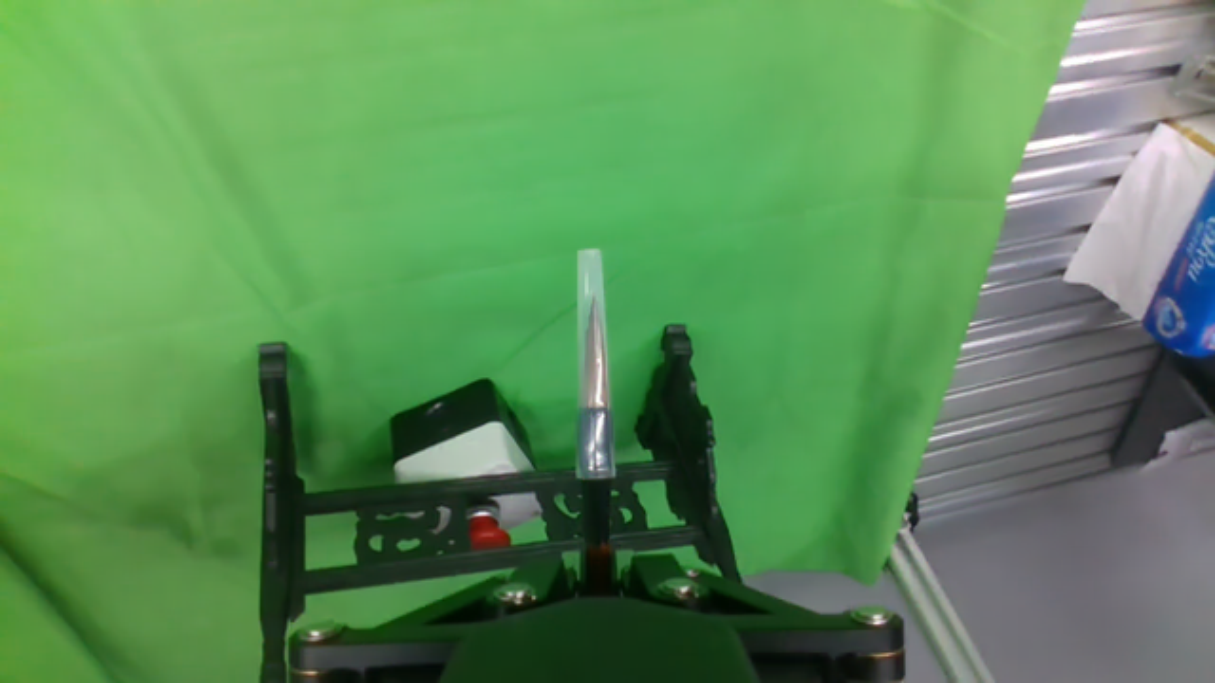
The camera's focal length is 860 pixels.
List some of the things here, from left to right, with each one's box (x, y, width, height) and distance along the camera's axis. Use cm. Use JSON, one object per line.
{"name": "green cloth backdrop", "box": [0, 0, 1080, 683], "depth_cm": 43.2}
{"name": "red knob", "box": [469, 514, 44, 36], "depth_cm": 49.1}
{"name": "white metal pole", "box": [888, 526, 105, 157], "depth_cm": 71.9}

